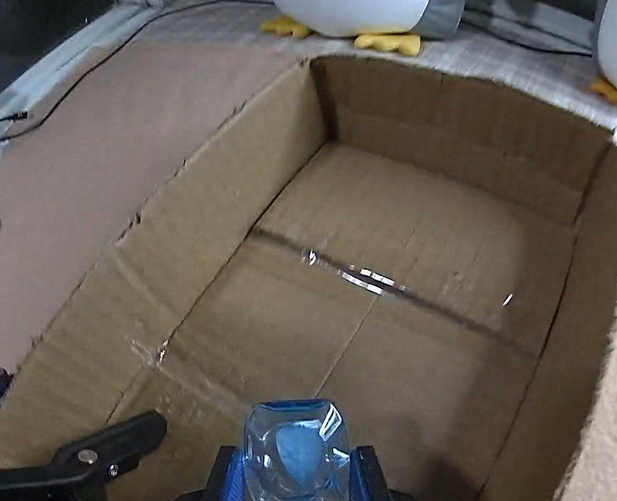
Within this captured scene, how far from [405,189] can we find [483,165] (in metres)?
0.045

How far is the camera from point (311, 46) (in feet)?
1.194

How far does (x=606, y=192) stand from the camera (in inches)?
6.24

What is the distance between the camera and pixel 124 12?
53.3cm

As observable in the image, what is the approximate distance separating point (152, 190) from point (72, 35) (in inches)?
16.97

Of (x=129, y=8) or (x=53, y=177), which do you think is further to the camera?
(x=129, y=8)

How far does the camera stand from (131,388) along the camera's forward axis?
18.2cm

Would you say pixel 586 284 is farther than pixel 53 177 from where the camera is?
No

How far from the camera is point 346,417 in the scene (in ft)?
0.527

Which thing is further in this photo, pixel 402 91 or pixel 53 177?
pixel 53 177

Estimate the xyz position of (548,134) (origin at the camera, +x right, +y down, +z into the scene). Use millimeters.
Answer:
(113, -62, 177)

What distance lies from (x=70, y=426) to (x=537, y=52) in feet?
1.479

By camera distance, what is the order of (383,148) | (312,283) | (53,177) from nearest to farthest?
(312,283)
(383,148)
(53,177)

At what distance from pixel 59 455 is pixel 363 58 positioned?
0.738 ft

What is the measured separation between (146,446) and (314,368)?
0.078m

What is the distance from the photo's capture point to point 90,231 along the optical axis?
0.264 metres

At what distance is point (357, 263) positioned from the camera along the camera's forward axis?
7.95 inches

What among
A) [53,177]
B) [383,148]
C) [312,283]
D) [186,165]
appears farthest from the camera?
[53,177]

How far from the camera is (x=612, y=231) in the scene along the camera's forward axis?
0.138 m

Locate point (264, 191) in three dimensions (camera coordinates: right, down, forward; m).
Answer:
(-0.023, -0.032, 0.230)

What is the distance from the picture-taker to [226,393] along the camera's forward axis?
0.175 meters

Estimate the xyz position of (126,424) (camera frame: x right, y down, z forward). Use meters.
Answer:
(-0.071, 0.065, 0.144)

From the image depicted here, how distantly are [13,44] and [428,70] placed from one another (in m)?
0.553
